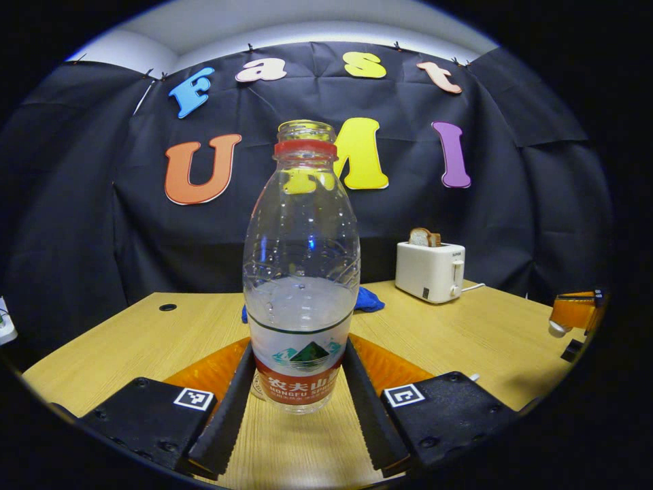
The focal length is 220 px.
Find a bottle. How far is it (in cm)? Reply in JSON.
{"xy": [300, 263], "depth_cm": 8.9}
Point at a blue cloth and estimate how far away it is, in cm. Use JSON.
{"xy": [370, 303], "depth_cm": 46.5}
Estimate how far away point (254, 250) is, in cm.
9.6
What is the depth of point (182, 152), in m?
0.636
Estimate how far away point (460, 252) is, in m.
0.407
